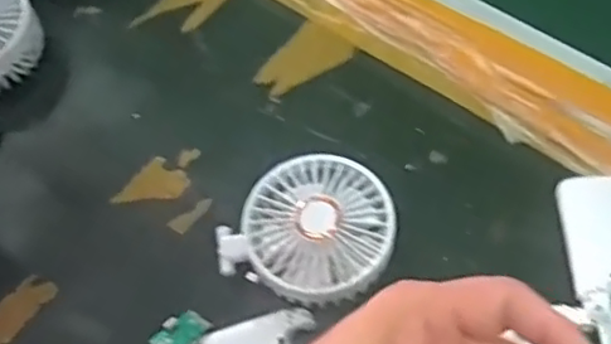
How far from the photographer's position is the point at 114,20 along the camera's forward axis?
23.04 inches

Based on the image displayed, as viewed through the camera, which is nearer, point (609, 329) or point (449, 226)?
point (609, 329)

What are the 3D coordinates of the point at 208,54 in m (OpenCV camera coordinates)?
(-0.072, -0.089, 0.550)

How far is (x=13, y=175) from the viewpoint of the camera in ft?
1.779

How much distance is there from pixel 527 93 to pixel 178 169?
24.4 cm

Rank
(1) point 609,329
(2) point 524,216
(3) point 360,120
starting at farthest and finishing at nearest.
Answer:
(3) point 360,120 → (2) point 524,216 → (1) point 609,329

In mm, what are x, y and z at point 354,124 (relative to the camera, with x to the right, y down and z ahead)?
(35, -34, 507)

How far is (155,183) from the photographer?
501 millimetres

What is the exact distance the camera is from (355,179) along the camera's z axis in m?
0.442

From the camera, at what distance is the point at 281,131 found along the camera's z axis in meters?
0.510

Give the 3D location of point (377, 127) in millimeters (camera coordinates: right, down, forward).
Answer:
(51, -31, 503)

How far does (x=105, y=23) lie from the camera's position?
586mm

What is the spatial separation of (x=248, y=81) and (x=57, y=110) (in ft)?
0.468

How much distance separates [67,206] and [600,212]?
379mm

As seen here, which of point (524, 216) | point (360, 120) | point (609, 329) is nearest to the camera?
point (609, 329)

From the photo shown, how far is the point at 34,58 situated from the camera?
0.550m

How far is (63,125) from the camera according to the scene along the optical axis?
1.795 ft

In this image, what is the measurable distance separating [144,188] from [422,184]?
0.187m

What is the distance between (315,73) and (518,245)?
7.50 inches

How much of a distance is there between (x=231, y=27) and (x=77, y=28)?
0.418 feet

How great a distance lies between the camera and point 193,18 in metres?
0.562

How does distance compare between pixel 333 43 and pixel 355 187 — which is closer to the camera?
pixel 355 187
